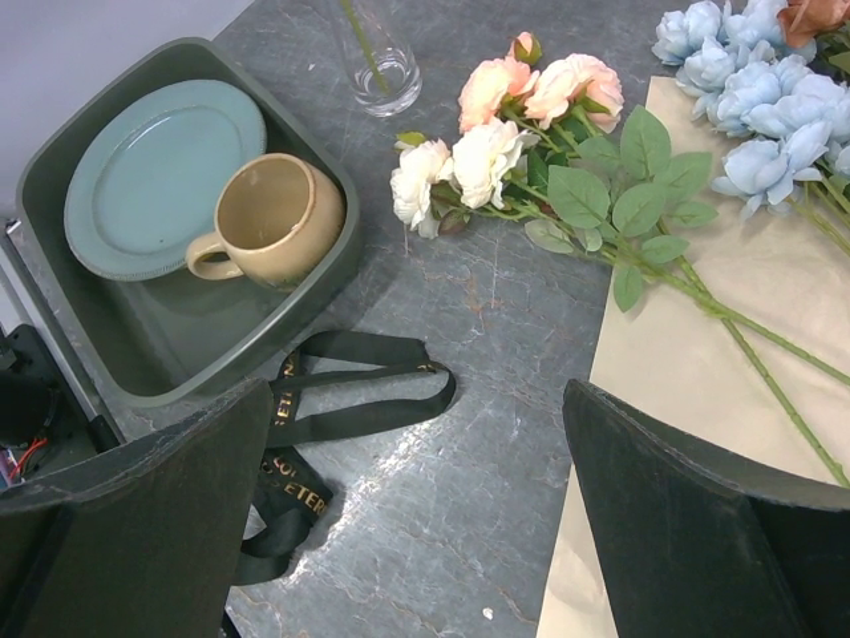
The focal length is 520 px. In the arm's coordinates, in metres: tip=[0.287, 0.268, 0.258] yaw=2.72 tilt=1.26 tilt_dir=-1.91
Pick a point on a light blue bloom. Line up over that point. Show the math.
Light blue bloom: at (763, 169)
Where the gripper would land: (505, 474)
Error right in the image ≈ 0.186 m
Error up in the image ≈ 0.180 m
Image right, in the arm's axes = (cos(yaw), sin(yaw)) = (cos(2.72), sin(2.72)) = (-0.912, 0.409)
Image up, in the arm's axes = (-sin(yaw), cos(yaw)) = (-0.409, -0.912)
Move = error right × image right + error up × image up = 0.186 × (-0.912, 0.409) + 0.180 × (-0.409, -0.912) = (-0.243, -0.088) m
Target = tip + move = (0.287, 0.268) + (-0.243, -0.088) = (0.044, 0.180) m
Length of the move = √((-0.243)² + (-0.088)²) = 0.258 m
Lined up before moving (within 0.02 m)? 0.258 ≥ 0.02, so no
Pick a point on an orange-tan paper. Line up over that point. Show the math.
Orange-tan paper: at (668, 358)
Where the gripper would land: (505, 474)
Error right in the image ≈ 0.120 m
Error up in the image ≈ 0.075 m
Image right, in the arm's axes = (cos(yaw), sin(yaw)) = (cos(2.72), sin(2.72)) = (-0.912, 0.409)
Image up, in the arm's axes = (-sin(yaw), cos(yaw)) = (-0.409, -0.912)
Move = error right × image right + error up × image up = 0.120 × (-0.912, 0.409) + 0.075 × (-0.409, -0.912) = (-0.140, -0.019) m
Target = tip + move = (0.287, 0.268) + (-0.140, -0.019) = (0.147, 0.249) m
Length of the move = √((-0.140)² + (-0.019)²) = 0.141 m
Lined up before moving (within 0.02 m)? 0.141 ≥ 0.02, so no
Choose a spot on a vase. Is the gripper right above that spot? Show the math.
Vase: at (379, 63)
Where the gripper would land: (505, 474)
Error right in the image ≈ -0.086 m
Error up in the image ≈ 0.360 m
Image right, in the arm's axes = (cos(yaw), sin(yaw)) = (cos(2.72), sin(2.72)) = (-0.912, 0.409)
Image up, in the arm's axes = (-sin(yaw), cos(yaw)) = (-0.409, -0.912)
Move = error right × image right + error up × image up = -0.086 × (-0.912, 0.409) + 0.360 × (-0.409, -0.912) = (-0.069, -0.363) m
Target = tip + move = (0.287, 0.268) + (-0.069, -0.363) = (0.218, -0.095) m
Length of the move = √((-0.069)² + (-0.363)²) = 0.369 m
Lined up (within 0.02 m)? 0.369 ≥ 0.02, so no
